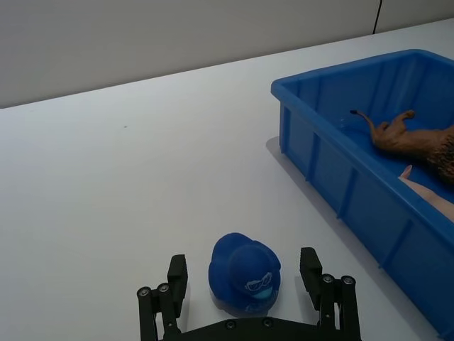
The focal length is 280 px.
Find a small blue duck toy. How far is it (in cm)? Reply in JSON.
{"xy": [245, 268], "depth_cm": 15.5}
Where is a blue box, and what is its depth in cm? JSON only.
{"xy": [325, 140], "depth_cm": 18.9}
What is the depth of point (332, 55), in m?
0.47
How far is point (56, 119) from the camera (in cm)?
33.7
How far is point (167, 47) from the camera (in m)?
0.43
